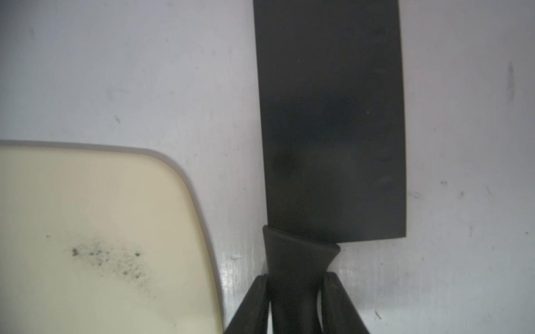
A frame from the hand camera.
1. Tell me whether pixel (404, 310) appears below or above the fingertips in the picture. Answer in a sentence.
In the picture, pixel (404, 310) is below the fingertips.
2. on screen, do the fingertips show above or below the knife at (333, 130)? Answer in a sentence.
In the frame, the fingertips are below the knife at (333, 130).
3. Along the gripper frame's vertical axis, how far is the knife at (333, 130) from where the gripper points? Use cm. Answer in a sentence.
The up/down move of the end effector in its own frame that lines it up with the knife at (333, 130) is 6.5 centimetres up.
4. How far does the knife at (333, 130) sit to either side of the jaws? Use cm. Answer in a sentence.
The left-right offset of the knife at (333, 130) with respect to the end effector is 2.3 centimetres right.
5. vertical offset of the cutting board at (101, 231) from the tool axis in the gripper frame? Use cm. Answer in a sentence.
In the end effector's frame, the vertical correction needed to align with the cutting board at (101, 231) is 2.1 centimetres up.
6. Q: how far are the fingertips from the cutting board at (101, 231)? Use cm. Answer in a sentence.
The distance separating the cutting board at (101, 231) from the fingertips is 9.1 centimetres.
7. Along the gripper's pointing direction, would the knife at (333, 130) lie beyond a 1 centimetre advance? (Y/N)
Y
